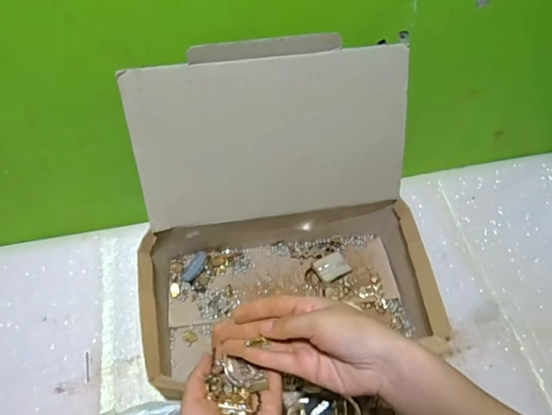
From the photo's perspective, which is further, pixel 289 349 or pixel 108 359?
pixel 108 359

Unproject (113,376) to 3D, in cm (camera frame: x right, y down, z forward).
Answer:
(-20.2, 21.1, 53.6)

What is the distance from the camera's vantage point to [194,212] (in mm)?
527

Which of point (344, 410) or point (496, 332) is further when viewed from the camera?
point (496, 332)

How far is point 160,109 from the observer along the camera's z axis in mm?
465

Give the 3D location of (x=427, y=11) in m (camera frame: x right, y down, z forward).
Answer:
(0.167, -0.216, 0.473)

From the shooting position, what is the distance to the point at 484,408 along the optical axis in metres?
0.295

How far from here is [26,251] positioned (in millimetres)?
635

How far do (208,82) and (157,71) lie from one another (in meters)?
0.053

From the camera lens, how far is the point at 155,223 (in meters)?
0.517

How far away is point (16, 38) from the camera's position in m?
0.397

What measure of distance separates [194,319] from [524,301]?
0.446 metres

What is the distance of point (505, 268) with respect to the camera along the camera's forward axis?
24.03 inches

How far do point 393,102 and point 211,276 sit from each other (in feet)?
1.078

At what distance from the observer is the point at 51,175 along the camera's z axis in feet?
1.762

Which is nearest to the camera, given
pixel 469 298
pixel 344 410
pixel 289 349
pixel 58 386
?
pixel 289 349

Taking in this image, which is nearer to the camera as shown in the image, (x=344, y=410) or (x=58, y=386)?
(x=344, y=410)

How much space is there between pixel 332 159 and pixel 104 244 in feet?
1.191

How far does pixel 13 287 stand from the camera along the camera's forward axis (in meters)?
0.597

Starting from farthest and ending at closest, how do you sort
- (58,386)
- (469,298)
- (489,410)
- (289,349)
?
(469,298) > (58,386) > (289,349) > (489,410)

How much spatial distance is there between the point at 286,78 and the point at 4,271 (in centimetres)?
48.1

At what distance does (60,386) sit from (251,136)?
0.385 metres

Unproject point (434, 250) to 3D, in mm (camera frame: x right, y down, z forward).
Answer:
(233, 64, 633)
